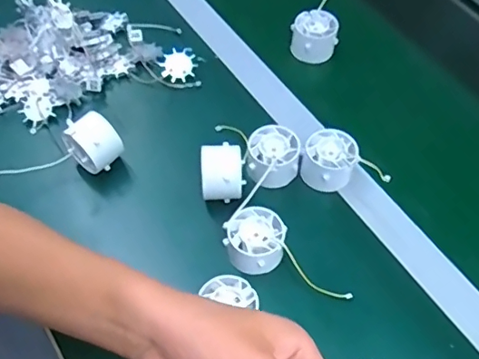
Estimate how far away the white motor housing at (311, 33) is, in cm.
59.7
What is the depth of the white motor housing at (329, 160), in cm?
49.6
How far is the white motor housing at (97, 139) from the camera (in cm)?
49.7
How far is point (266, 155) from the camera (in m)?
0.478
